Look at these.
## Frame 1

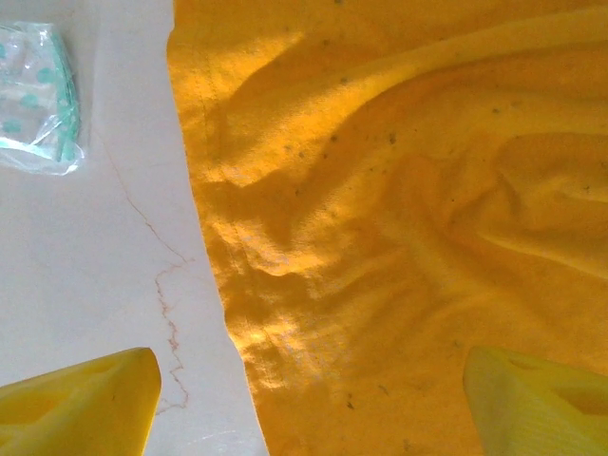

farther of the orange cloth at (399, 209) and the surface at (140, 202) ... surface at (140, 202)
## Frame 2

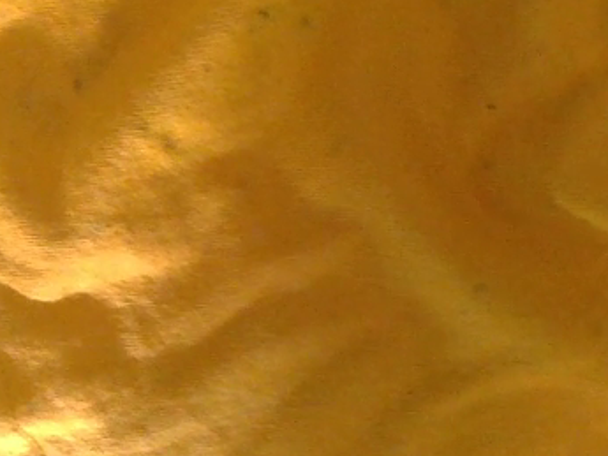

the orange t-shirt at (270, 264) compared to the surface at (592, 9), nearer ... surface at (592, 9)
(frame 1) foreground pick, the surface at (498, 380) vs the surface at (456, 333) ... surface at (498, 380)
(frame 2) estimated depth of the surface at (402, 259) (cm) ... 12
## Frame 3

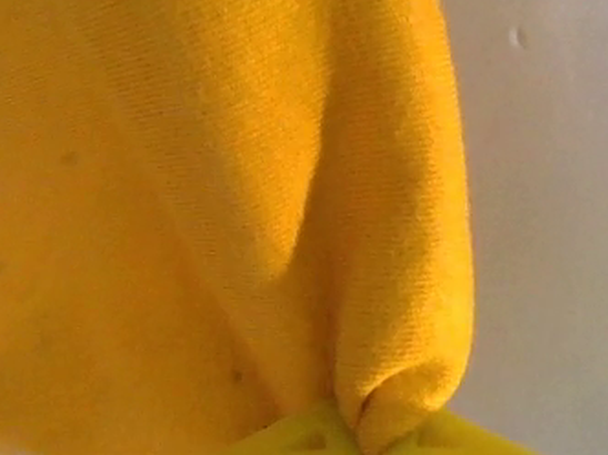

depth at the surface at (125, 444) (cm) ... 13
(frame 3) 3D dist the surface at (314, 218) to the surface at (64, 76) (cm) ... 5
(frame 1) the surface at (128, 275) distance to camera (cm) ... 22
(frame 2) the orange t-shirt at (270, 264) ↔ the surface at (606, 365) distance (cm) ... 6
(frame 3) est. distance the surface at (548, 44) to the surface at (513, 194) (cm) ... 2
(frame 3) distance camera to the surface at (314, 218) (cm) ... 9
